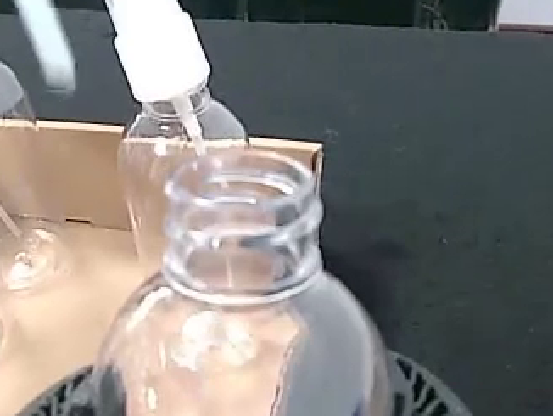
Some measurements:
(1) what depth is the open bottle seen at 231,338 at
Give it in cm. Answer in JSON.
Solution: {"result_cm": 10.5}
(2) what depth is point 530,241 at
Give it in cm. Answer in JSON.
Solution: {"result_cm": 31.3}
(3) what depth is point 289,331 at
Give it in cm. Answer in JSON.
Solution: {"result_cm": 10.6}
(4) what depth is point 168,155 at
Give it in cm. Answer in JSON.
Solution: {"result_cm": 22.3}
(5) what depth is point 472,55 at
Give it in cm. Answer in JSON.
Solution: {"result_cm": 41.4}
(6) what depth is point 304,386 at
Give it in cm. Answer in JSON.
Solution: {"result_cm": 10.5}
